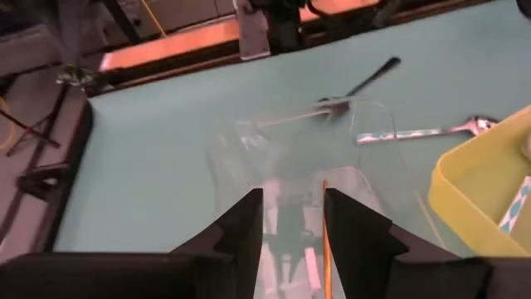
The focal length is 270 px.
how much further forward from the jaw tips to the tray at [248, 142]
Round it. ~10 in
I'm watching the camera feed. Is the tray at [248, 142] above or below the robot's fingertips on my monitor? above
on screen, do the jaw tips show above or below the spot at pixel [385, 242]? above
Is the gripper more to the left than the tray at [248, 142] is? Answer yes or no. no
